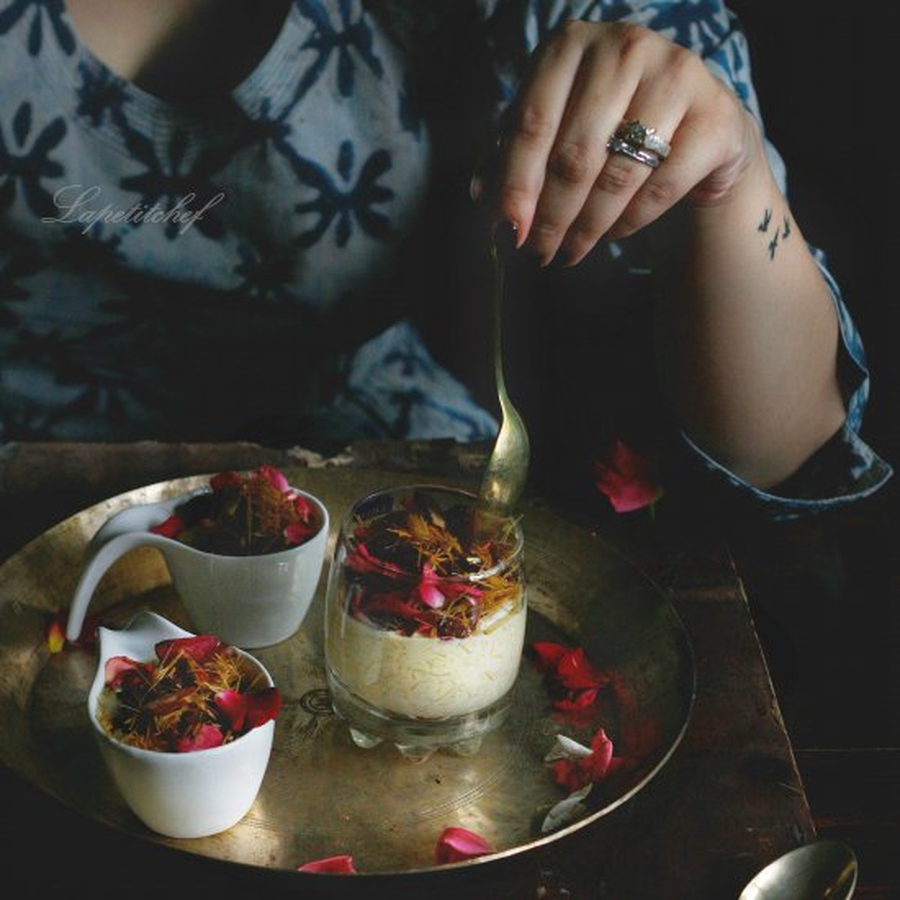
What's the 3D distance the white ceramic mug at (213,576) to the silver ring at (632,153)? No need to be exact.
215 millimeters
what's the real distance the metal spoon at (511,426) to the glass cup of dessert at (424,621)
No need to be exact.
113 millimeters
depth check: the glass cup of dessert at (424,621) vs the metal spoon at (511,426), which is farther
The metal spoon
